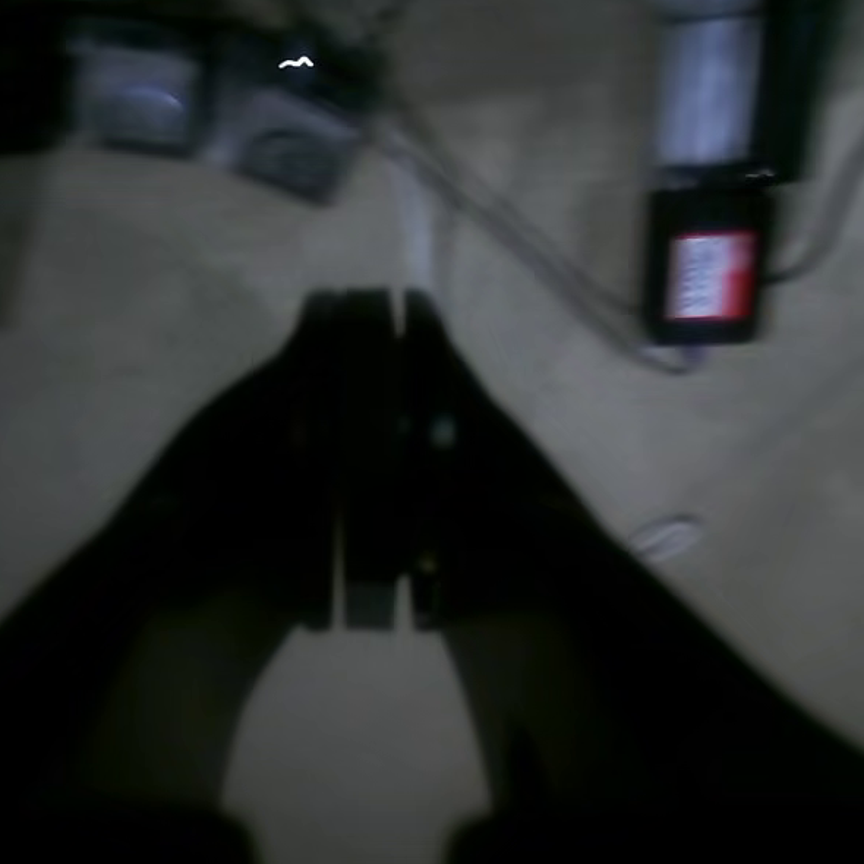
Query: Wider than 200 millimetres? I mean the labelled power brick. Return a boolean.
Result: false
